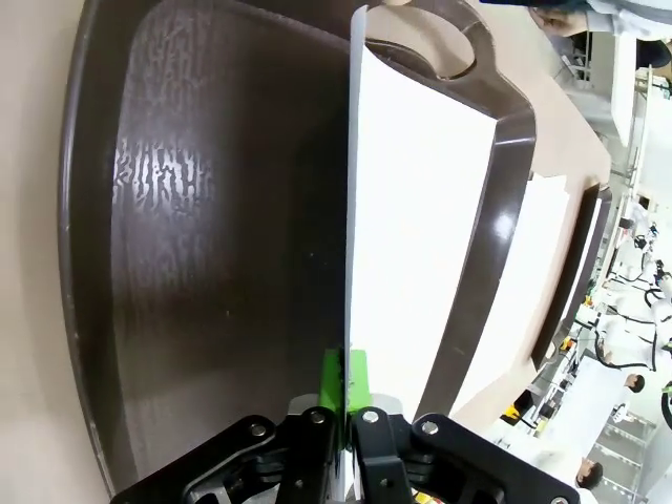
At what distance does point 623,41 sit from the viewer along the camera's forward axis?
0.74 metres

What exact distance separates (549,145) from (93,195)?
42.8 centimetres

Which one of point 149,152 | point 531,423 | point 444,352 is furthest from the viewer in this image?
point 531,423

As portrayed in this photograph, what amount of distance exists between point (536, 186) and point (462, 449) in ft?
1.19

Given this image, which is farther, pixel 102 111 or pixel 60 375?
pixel 60 375

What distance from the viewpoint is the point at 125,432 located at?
13.4 cm

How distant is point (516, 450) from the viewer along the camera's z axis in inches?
32.51

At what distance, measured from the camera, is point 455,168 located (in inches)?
9.20

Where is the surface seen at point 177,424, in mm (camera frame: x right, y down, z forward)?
(-73, 79, 153)

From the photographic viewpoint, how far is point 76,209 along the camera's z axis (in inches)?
3.43

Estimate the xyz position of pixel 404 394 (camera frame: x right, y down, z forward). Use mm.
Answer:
(58, 116, 298)

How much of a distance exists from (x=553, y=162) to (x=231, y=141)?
404mm

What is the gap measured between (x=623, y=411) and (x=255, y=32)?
4.21 meters

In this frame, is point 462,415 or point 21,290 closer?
point 21,290

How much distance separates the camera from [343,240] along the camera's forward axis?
189 millimetres

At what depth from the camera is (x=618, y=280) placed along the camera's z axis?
2402 millimetres

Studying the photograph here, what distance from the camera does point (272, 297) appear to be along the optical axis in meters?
0.17

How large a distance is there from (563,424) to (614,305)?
3.096 feet

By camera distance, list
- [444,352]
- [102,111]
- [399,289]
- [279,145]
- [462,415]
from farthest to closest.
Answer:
[462,415]
[444,352]
[399,289]
[279,145]
[102,111]

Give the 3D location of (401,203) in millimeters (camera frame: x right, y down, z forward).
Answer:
(37, -29, 207)

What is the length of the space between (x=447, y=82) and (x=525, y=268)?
12.44 inches

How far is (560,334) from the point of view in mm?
813

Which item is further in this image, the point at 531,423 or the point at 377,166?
the point at 531,423
